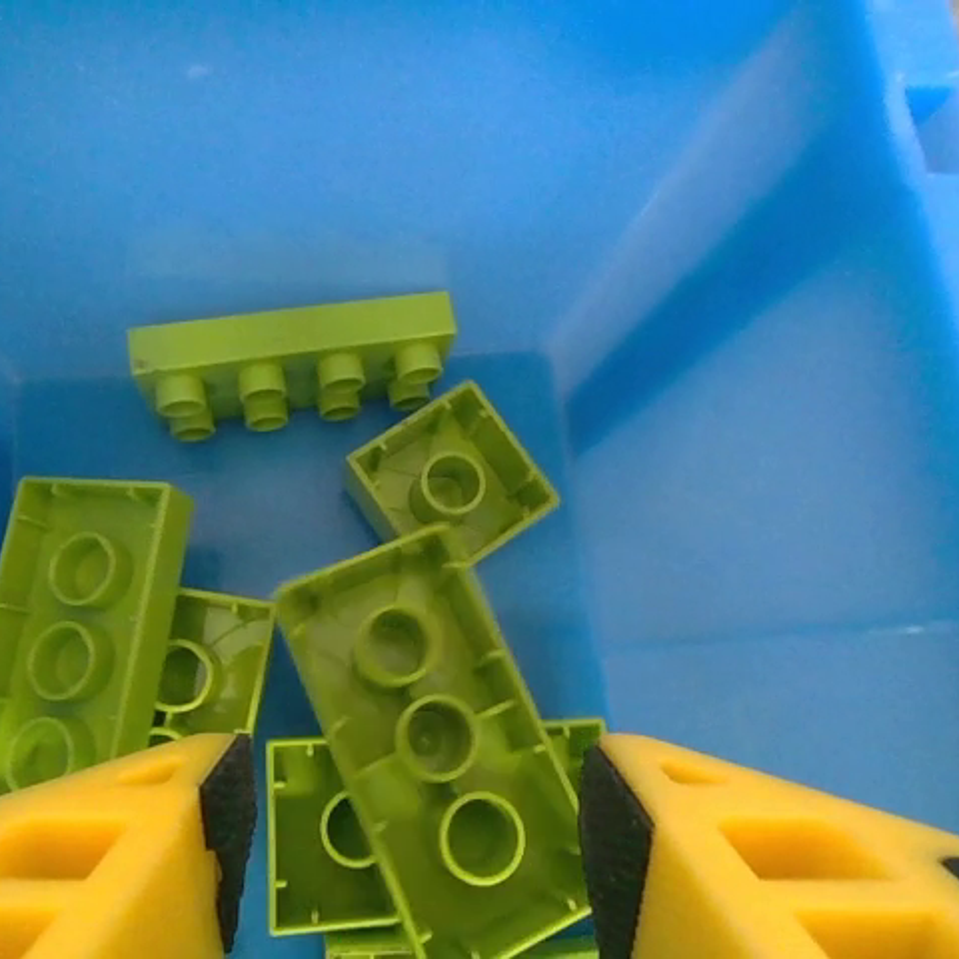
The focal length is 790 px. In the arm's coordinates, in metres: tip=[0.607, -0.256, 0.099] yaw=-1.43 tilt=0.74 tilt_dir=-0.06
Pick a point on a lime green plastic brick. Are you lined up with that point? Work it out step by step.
Lime green plastic brick: at (72, 638)
Where the gripper would land if lowered straight down: (375, 750)
Gap right in the picture ≈ -0.053 m
Gap up in the picture ≈ 0.020 m
Picture right, in the arm's axes = (cos(yaw), sin(yaw)) = (cos(-1.43), sin(-1.43)) = (0.140, -0.990)
Picture up, in the arm's axes = (-sin(yaw), cos(yaw)) = (0.990, 0.140)
Move = gap right * picture right + gap up * picture up = -0.053 * (0.140, -0.990) + 0.020 * (0.990, 0.140) = (0.012, 0.055) m
Target = tip + move = (0.607, -0.256) + (0.012, 0.055) = (0.619, -0.201) m
Length of the move = sqrt(0.012^2 + 0.055^2) = 0.056 m
Lined up (within 0.02 m)? 0.056 >= 0.02, so no
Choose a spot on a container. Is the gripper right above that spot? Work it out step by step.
Container: at (718, 230)
Where the gripper would land if lowered straight down: (375, 750)
Gap right in the picture ≈ 0.050 m
Gap up in the picture ≈ 0.079 m
Picture right, in the arm's axes = (cos(yaw), sin(yaw)) = (cos(-1.43), sin(-1.43)) = (0.140, -0.990)
Picture up, in the arm's axes = (-sin(yaw), cos(yaw)) = (0.990, 0.140)
Move = gap right * picture right + gap up * picture up = 0.050 * (0.140, -0.990) + 0.079 * (0.990, 0.140) = (0.085, -0.038) m
Target = tip + move = (0.607, -0.256) + (0.085, -0.038) = (0.692, -0.294) m
Length of the move = sqrt(0.085^2 + (-0.038)^2) = 0.093 m
Lined up (within 0.02 m)? 0.093 >= 0.02, so no
